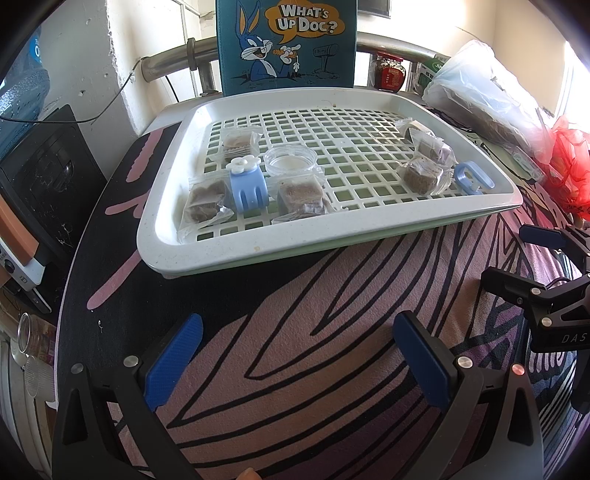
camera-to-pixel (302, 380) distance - 9.5 centimetres
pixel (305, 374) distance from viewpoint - 9.6 centimetres
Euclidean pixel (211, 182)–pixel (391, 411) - 16.6 centimetres
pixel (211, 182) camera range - 13.3 centimetres
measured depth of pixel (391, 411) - 8.2 centimetres
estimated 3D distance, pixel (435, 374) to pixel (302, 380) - 6.0 centimetres
